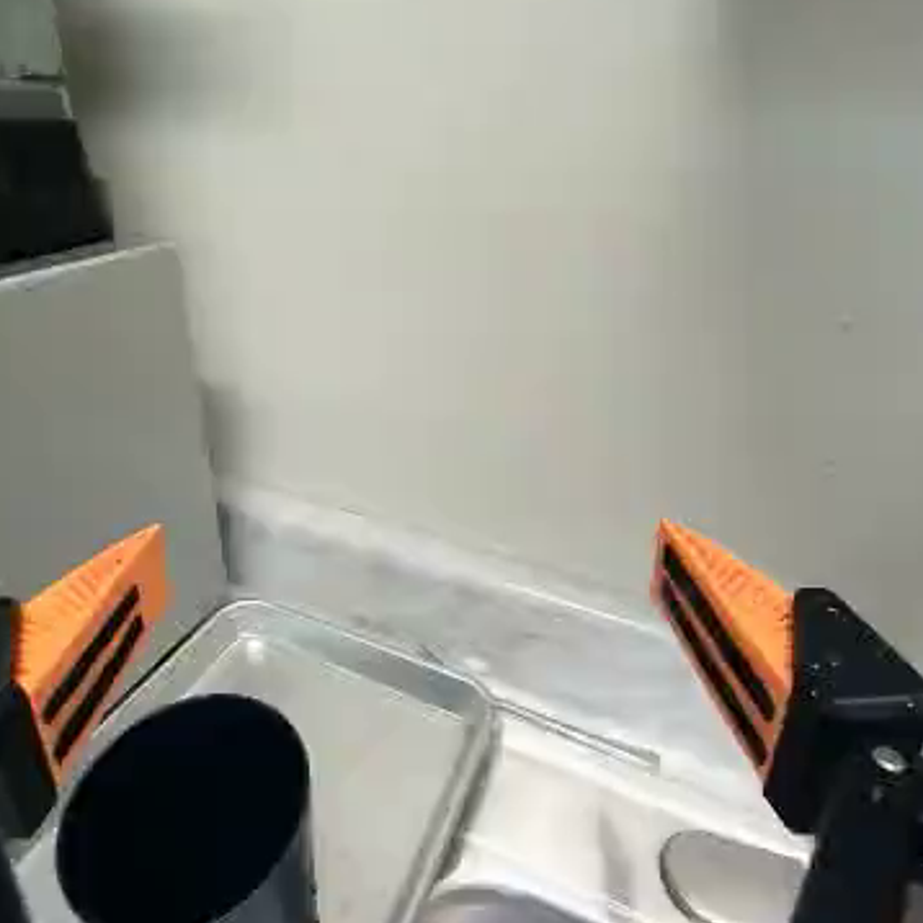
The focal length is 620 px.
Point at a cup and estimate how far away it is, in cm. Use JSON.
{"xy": [184, 844], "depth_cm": 27.1}
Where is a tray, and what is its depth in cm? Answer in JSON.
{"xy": [395, 728], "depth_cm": 43.8}
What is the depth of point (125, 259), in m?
0.36
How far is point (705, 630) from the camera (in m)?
0.14
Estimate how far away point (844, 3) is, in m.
0.27
